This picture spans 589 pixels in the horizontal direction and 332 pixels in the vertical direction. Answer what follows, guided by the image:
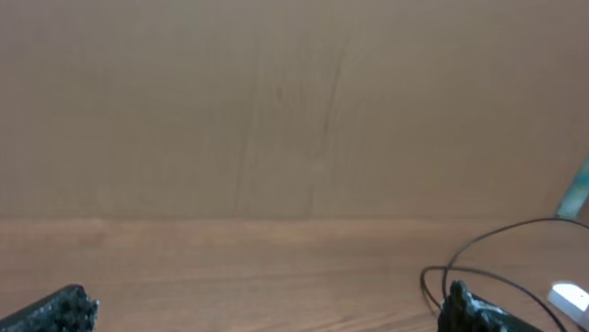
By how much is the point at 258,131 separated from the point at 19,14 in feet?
1.225

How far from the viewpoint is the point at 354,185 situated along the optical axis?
744 mm

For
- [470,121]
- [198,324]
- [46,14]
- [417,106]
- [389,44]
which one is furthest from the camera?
[470,121]

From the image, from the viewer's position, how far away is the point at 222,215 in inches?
26.56

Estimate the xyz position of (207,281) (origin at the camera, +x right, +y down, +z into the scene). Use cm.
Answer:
(-12.3, 16.3, 51.2)

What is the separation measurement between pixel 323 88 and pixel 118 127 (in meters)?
0.342

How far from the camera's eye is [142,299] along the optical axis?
45.7cm

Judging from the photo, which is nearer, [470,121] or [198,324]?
[198,324]

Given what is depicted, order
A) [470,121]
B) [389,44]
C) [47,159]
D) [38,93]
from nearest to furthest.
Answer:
[38,93] → [47,159] → [389,44] → [470,121]

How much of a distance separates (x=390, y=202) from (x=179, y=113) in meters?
0.466

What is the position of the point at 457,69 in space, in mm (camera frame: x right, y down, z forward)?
(305, -180, 717)

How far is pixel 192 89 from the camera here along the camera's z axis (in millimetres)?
576

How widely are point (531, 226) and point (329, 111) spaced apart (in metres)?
0.589

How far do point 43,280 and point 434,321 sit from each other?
534mm

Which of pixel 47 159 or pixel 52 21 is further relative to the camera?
pixel 47 159

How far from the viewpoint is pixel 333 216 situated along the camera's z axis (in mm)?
756

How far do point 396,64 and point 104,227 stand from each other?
57.2 cm

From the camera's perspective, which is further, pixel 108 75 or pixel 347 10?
pixel 347 10

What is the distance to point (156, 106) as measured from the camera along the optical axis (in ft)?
1.863

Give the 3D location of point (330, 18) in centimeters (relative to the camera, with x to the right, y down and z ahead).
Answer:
(5.6, -23.6, 60.3)

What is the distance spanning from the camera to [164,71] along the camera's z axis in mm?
553

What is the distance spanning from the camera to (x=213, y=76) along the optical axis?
0.578 m

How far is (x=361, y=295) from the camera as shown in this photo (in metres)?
0.549
